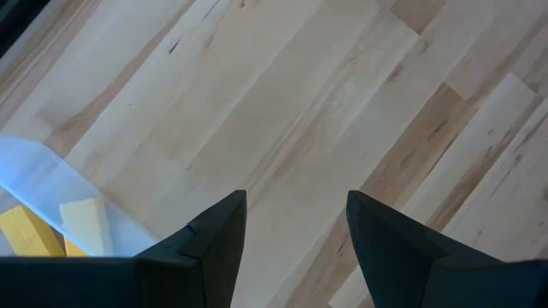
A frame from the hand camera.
[INFO] sensor-to-point at (265,288) distance: 10.0 inches
[INFO] direct distance the point at (15,16)–the point at (60,183): 5.8 inches
[INFO] distance from camera to the point at (322,43): 10.1 inches
[INFO] the point at (104,243) depth: 9.2 inches
[INFO] the point at (15,16) camera distance: 9.3 inches
[INFO] depth to the point at (277,228): 10.0 inches
